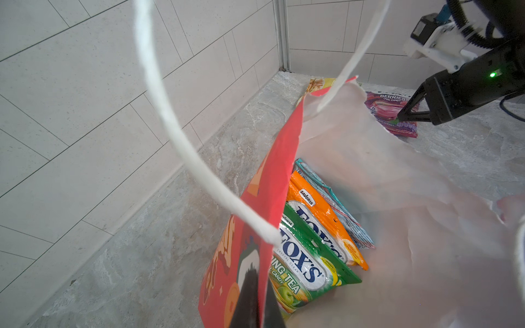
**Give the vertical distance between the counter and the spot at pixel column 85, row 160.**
14.3 centimetres.

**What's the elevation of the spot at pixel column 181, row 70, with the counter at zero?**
17.8 centimetres.

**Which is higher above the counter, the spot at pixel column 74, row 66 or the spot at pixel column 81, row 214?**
The spot at pixel column 74, row 66.

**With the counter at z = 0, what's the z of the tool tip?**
25.1 centimetres.

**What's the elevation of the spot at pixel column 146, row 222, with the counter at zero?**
0.0 centimetres.

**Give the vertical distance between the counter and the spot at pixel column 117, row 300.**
0.0 centimetres.

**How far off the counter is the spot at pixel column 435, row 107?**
13.4 centimetres.

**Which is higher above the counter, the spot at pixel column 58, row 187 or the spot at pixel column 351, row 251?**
The spot at pixel column 58, row 187.

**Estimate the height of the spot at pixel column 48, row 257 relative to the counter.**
3.6 centimetres.

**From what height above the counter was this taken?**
35.4 centimetres.

